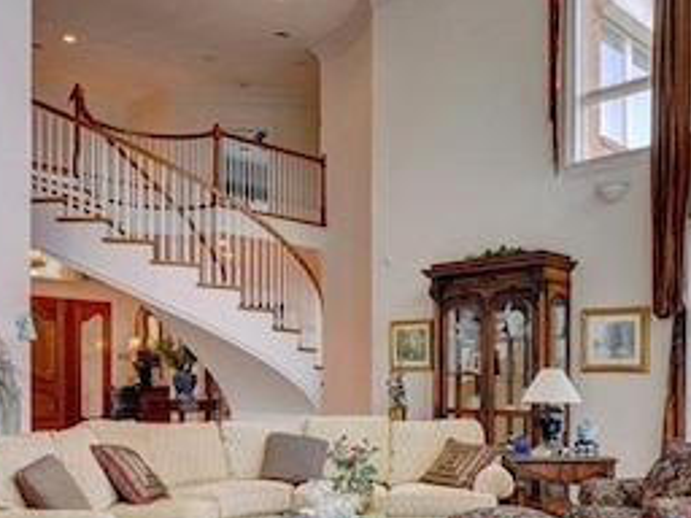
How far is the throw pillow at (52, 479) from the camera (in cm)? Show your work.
Edges: (14, 474), (91, 507)
Physical size ≈ 41.7 cm
Size in the image = sqrt((91 - 14)^2 + (507 - 474)^2) = 84 px
Focal length ≈ 770 px
Depth = focal length * physical size / size in the image = 770 * 41.7 / 84 = 382.3 cm
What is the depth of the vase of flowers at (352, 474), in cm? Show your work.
Edges: (363, 440), (363, 513)
Physical size ≈ 40.8 cm
Size in the image = 513 - 440 = 73 px
Depth = focal length * physical size / size in the image = 770 * 40.8 / 73 = 430.4 cm
